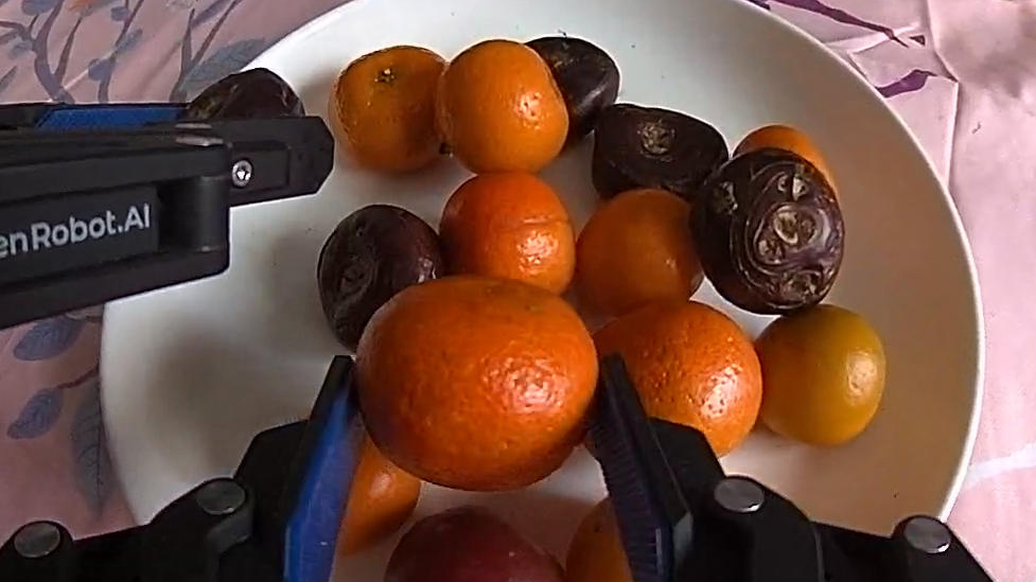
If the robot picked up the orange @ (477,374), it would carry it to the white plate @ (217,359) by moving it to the left in the frame.
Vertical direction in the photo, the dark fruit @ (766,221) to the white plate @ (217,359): down.
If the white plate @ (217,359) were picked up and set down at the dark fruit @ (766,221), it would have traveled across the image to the right.
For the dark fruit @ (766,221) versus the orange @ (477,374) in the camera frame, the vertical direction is up.
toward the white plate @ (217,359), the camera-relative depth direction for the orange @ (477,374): farther
